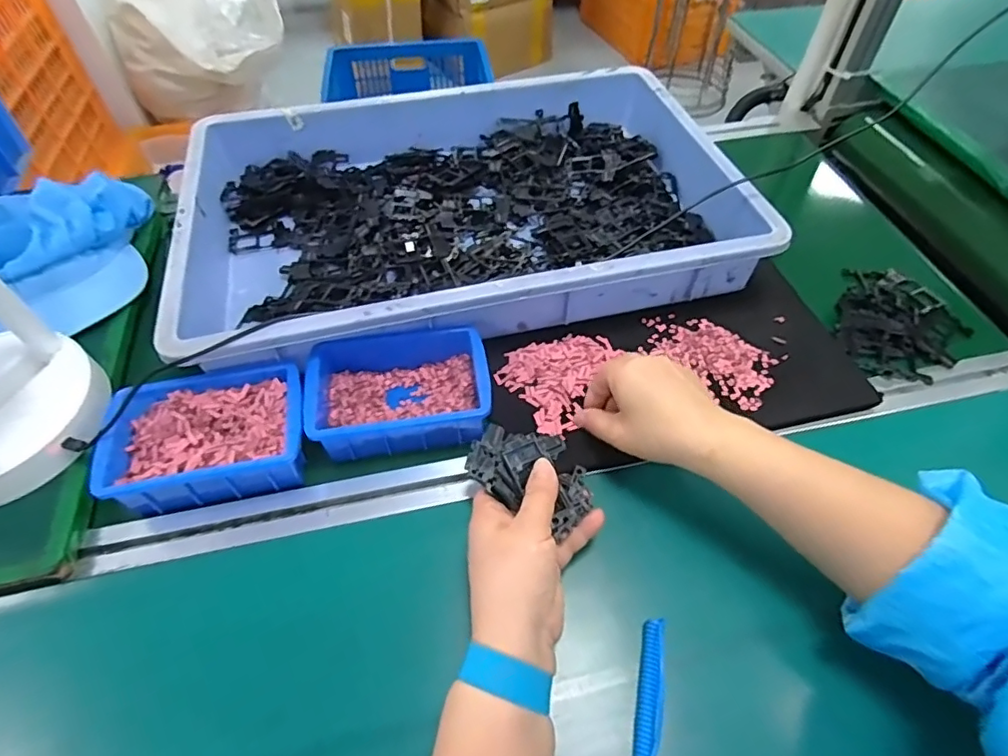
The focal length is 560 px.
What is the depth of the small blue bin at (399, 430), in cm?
48.7
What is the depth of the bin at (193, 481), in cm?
45.6
